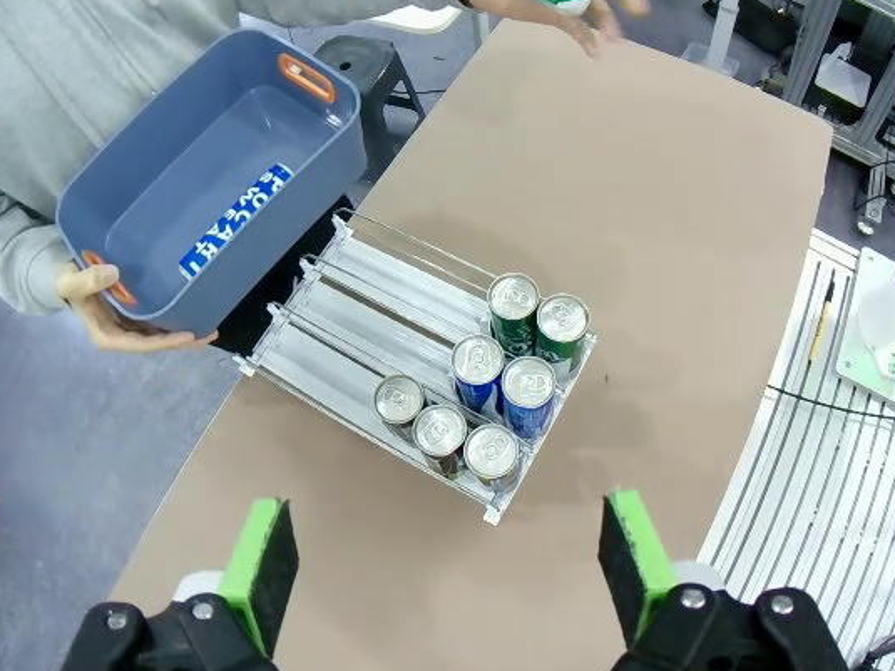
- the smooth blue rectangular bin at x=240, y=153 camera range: 64.0 cm
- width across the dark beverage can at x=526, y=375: 4.6 cm
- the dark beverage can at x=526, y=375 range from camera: 56.1 cm
